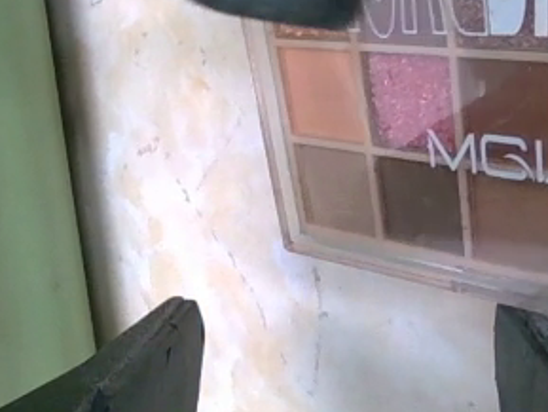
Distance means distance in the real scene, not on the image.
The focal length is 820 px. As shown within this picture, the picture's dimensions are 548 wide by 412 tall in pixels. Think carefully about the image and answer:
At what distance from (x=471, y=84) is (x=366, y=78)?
0.02 m

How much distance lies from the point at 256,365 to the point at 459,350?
60 mm

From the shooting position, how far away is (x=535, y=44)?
13.0 cm

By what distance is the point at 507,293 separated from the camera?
0.482 ft

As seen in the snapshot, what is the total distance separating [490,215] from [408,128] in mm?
22

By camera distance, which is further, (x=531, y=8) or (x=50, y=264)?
(x=50, y=264)

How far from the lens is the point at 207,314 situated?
0.684 ft

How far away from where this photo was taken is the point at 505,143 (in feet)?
0.46

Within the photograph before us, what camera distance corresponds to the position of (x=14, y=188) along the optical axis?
205 millimetres

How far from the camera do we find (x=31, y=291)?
21.1 centimetres

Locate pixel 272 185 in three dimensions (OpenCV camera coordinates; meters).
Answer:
(0.000, -0.005, 0.182)

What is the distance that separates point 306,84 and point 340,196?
2.4cm

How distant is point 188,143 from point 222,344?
51 millimetres

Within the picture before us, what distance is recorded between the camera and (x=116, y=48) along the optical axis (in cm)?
20.8

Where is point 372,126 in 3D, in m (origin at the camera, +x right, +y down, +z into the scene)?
(0.019, -0.015, 0.158)

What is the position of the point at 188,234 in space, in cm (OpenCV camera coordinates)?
(-2.1, 0.7, 20.6)

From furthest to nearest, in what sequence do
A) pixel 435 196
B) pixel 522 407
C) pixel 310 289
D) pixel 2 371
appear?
pixel 2 371
pixel 310 289
pixel 435 196
pixel 522 407

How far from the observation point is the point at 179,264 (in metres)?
0.21

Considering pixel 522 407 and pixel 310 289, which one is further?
pixel 310 289

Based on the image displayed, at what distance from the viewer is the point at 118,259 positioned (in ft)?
0.75

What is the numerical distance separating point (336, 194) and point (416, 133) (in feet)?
0.08

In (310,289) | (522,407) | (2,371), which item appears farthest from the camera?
(2,371)

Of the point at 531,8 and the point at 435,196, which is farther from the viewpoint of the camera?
the point at 435,196
